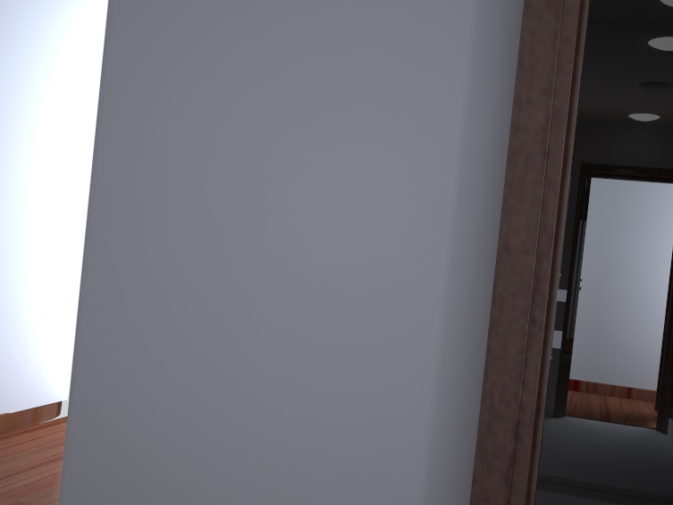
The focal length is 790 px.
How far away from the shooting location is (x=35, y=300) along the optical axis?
4296mm

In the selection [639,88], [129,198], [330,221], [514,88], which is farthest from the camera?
[639,88]

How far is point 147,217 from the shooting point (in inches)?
55.0

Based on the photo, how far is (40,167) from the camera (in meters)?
4.23

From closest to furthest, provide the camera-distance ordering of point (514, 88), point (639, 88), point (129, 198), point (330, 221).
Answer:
point (514, 88)
point (330, 221)
point (129, 198)
point (639, 88)

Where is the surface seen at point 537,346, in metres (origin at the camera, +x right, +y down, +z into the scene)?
(0.29, 0.14, 1.14)

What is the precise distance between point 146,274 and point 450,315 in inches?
21.2

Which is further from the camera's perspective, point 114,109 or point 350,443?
point 114,109

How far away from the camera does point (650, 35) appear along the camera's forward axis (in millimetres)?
3615

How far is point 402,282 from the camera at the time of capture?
1.25 meters

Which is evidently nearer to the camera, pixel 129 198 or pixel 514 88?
pixel 514 88

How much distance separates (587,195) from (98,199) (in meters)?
2.77

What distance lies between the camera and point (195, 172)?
1370 millimetres

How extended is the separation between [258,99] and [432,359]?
518mm

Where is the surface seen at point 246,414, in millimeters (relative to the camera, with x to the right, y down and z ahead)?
(-150, 270, 1329)

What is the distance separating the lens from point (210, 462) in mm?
1347

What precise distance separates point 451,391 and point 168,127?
658mm

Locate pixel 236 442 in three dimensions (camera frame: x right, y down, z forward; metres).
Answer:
(-0.17, 0.32, 1.33)

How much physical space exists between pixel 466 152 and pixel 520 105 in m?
0.12

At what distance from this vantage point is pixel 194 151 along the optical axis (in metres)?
1.37

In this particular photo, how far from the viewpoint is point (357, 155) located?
128cm

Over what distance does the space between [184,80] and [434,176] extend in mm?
471

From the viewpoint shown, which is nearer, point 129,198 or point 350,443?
point 350,443
